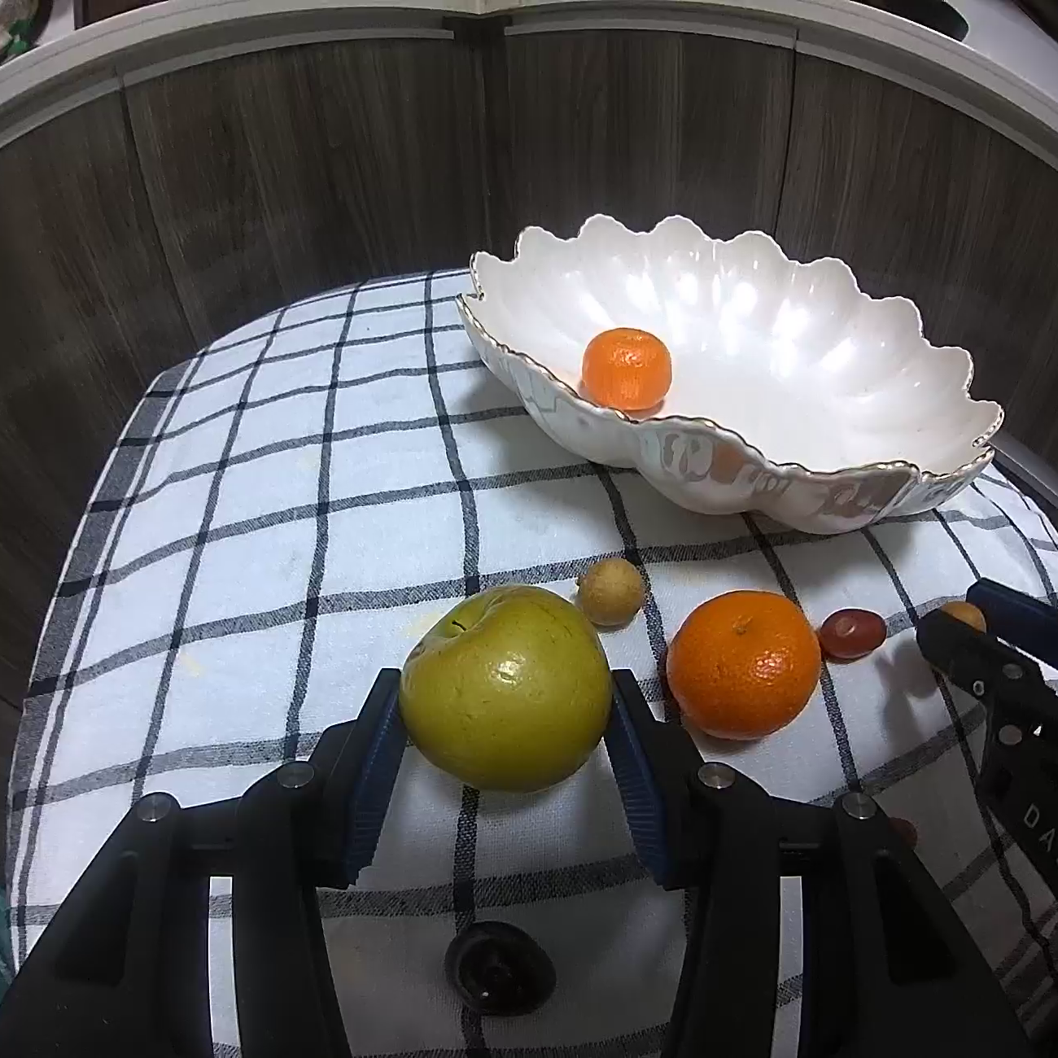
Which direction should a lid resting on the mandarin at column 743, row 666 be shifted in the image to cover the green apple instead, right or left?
Left
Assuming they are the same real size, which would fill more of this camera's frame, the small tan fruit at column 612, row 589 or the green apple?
The green apple
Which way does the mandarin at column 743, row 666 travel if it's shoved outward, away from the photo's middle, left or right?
Right
